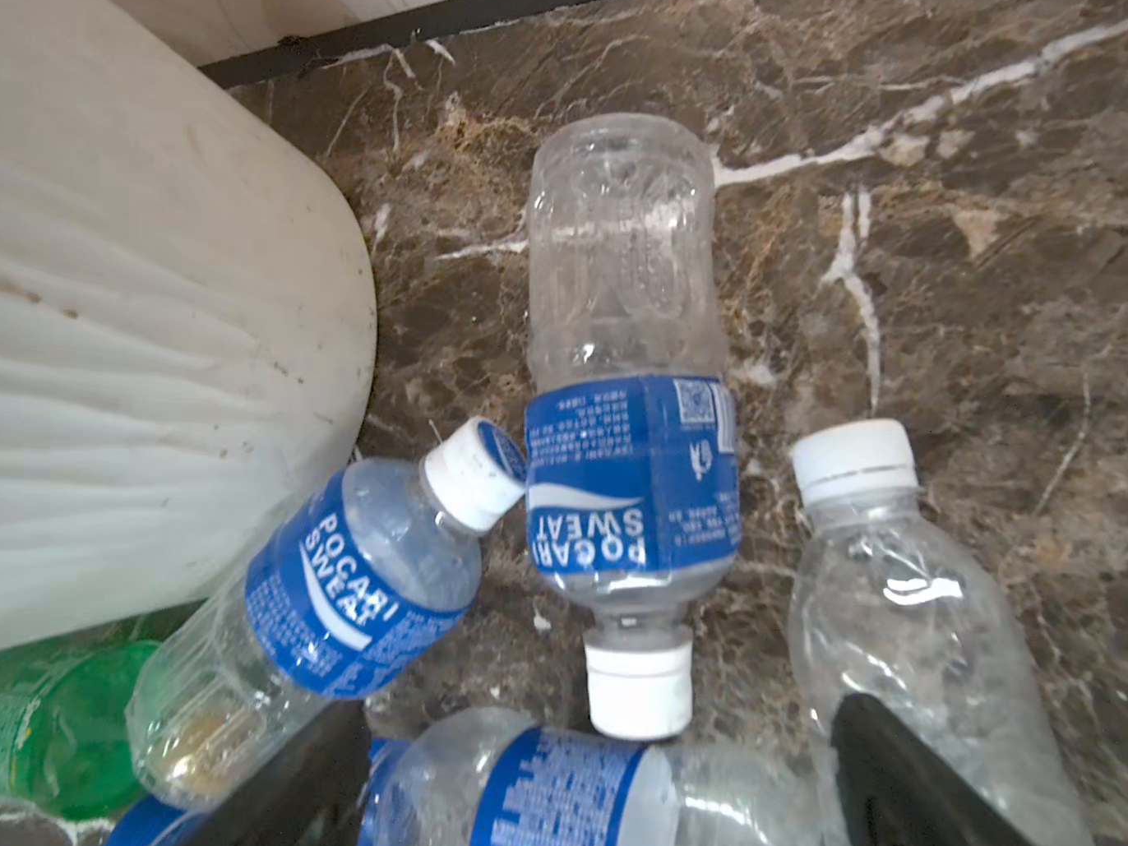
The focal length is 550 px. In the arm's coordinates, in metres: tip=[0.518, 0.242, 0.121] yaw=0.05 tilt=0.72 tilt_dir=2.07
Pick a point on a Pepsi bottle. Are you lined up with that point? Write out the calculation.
Pepsi bottle: pixel (556, 820)
Where the gripper would land, going straight down: (680, 644)
Gap right in the picture ~ -0.031 m
Gap up in the picture ~ -0.040 m
Picture right, in the arm's axes = (cos(yaw), sin(yaw)) = (cos(0.05), sin(0.05)) = (0.999, 0.050)
Picture up, in the arm's axes = (-sin(yaw), cos(yaw)) = (-0.050, 0.999)
Move = gap right * picture right + gap up * picture up = -0.031 * (0.999, 0.050) + (-0.040) * (-0.050, 0.999) = (-0.029, -0.042) m
Goal = tip + move = (0.518, 0.242) + (-0.029, -0.042) = (0.489, 0.200) m
Length of the move = sqrt((-0.029)**2 + (-0.042)**2) = 0.051 m
Lined up (within 0.02 m)? 0.051 >= 0.02, so no
